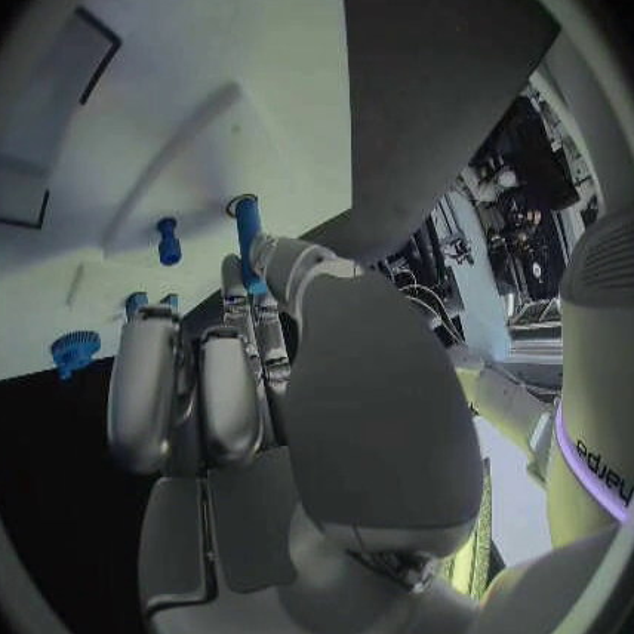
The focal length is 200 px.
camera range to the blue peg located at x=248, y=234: 12 centimetres
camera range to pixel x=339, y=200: 19 centimetres
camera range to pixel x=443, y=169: 21 centimetres
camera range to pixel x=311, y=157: 12 centimetres
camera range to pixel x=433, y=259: 54 centimetres
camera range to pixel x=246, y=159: 9 centimetres
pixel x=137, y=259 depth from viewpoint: 10 centimetres
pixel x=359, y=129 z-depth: 11 centimetres
